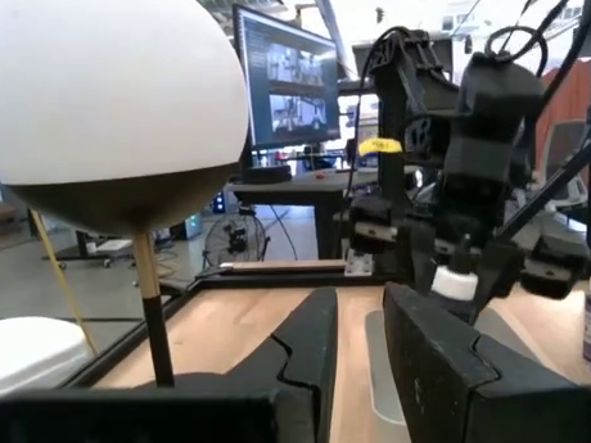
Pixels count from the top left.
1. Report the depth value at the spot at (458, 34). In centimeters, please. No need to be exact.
Close to 444 cm.
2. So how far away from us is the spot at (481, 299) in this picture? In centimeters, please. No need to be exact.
I'd say 28 cm.
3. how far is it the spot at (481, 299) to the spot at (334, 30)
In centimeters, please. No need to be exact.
Close to 445 cm.
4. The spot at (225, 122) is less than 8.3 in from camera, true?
no
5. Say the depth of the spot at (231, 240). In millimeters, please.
Somewhere near 3426 mm.
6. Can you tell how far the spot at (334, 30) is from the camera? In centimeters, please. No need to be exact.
Maybe 424 cm.
